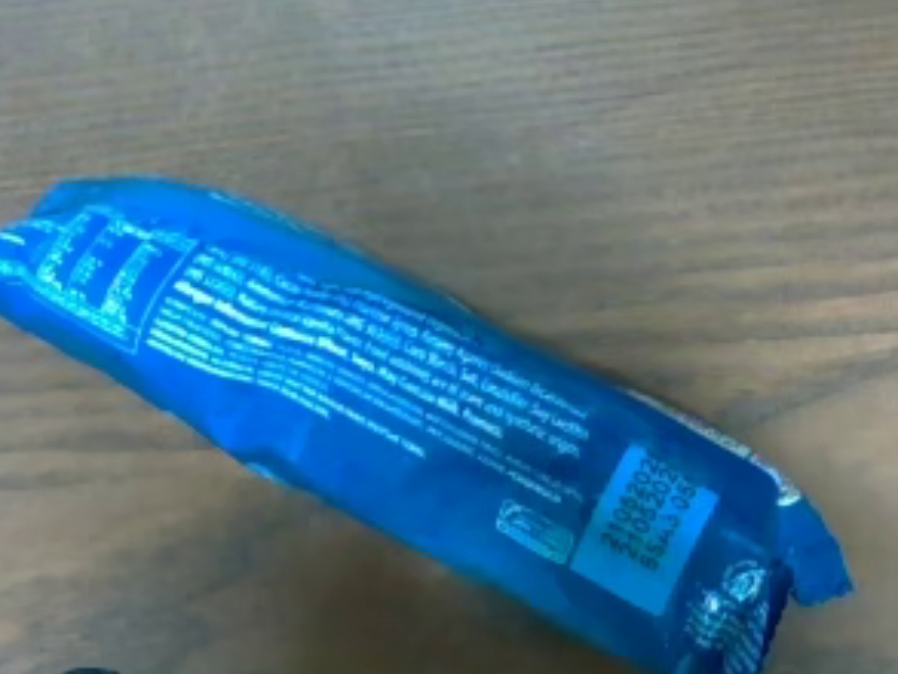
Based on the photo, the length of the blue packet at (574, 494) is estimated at 15 centimeters.
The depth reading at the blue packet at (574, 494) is 17 centimeters.
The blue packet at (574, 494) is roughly 4 centimeters across.
